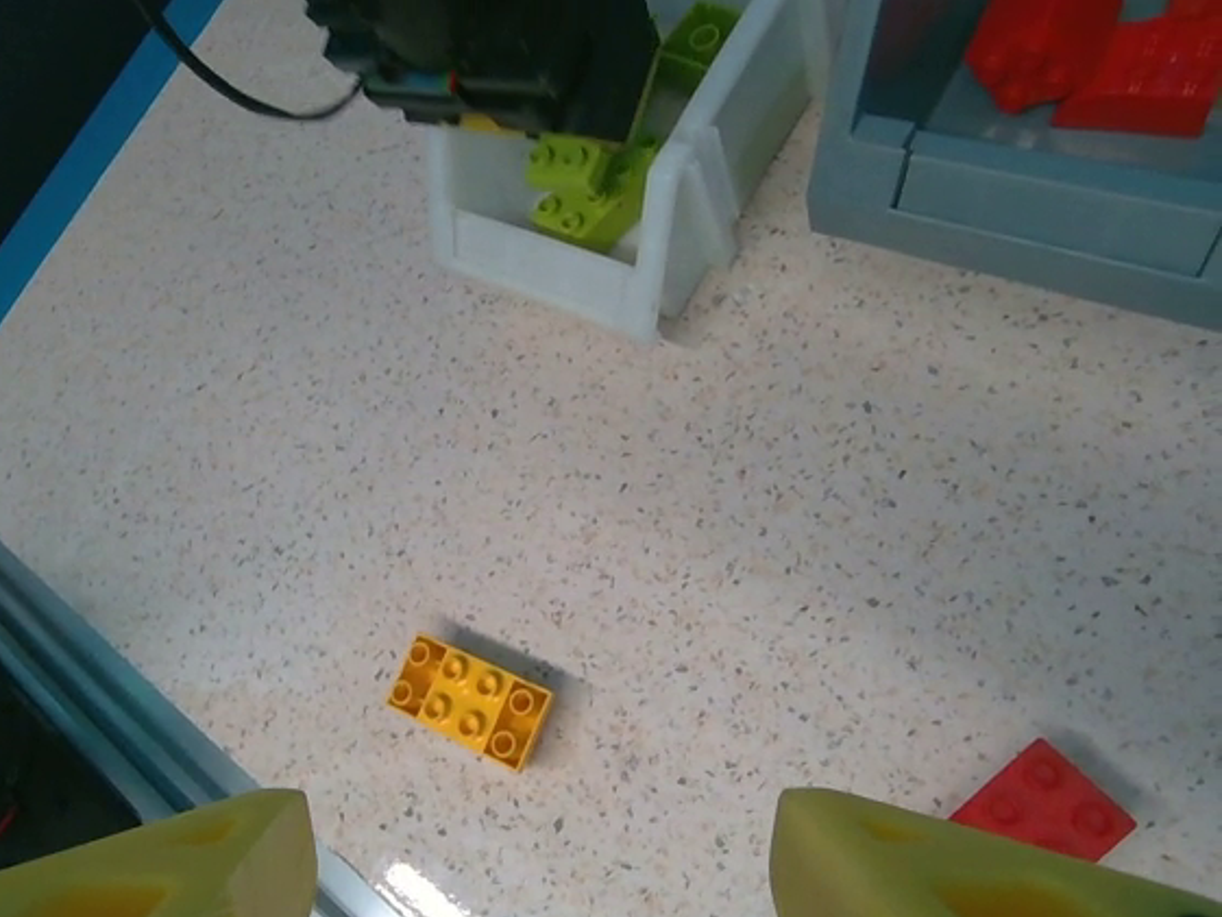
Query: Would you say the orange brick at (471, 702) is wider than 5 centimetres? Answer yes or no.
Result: no
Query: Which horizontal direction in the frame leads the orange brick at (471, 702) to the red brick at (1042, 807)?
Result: right
